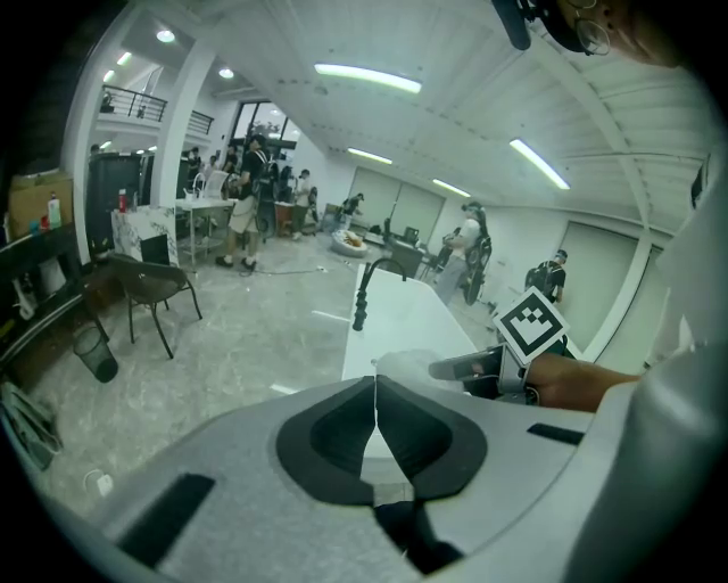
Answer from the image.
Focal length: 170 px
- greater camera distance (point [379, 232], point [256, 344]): point [379, 232]
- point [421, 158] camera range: 11.9 ft
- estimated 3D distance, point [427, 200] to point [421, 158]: 4.4 ft
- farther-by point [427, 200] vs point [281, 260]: 7.3 ft
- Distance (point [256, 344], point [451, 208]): 18.7 ft
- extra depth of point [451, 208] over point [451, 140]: 7.5 ft
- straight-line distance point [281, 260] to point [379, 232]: 12.1 ft
